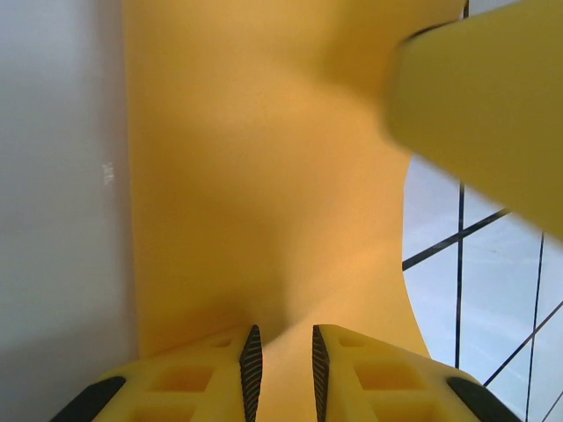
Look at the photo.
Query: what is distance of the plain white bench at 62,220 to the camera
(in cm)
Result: Its depth is about 6.3 cm.
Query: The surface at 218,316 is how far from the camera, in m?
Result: The camera is 0.086 m from the surface at 218,316.
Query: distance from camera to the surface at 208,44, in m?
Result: 0.074 m from the camera.
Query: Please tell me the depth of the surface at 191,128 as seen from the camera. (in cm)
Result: 7.5 cm from the camera.
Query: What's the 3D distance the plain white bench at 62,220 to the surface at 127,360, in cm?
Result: That's roughly 3.3 cm.
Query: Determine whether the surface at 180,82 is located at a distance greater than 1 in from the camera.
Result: Yes
